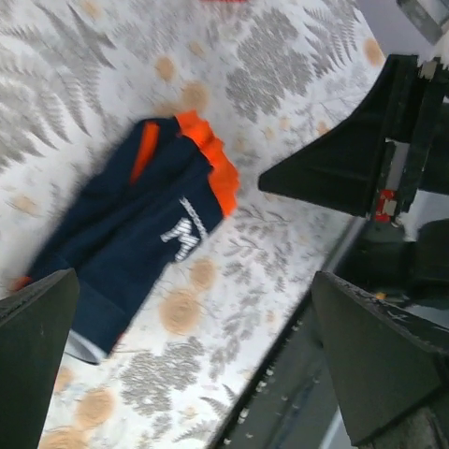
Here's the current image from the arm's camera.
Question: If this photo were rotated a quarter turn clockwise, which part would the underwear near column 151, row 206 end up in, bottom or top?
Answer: top

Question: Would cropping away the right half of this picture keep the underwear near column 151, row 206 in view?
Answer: yes

